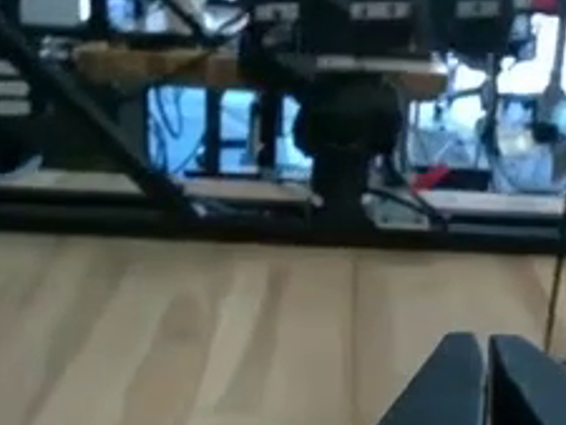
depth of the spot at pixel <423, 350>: 58.2 centimetres
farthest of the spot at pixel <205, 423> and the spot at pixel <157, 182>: the spot at pixel <157, 182>
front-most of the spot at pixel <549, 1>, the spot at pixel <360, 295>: the spot at pixel <360, 295>
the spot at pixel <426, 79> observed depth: 58.0 centimetres
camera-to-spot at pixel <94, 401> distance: 52.1 centimetres
